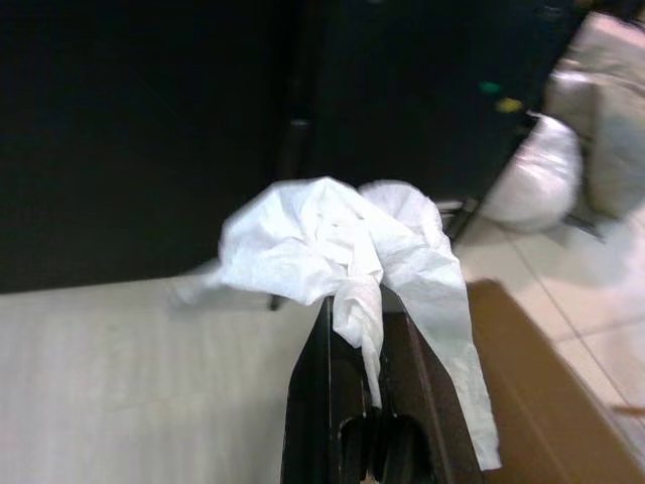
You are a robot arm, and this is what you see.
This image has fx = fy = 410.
**Question:** Is the crumpled white tissue located at (352, 242) farther from the camera than point (526, 399), or is it the other way around?
**Answer:** point (526, 399)

**Question:** Which object lies further away from the lens, point (391, 358) or point (182, 404)?
**Answer:** point (182, 404)

**Question:** nearer the camera? point (335, 85) or point (154, 406)
**Answer:** point (335, 85)

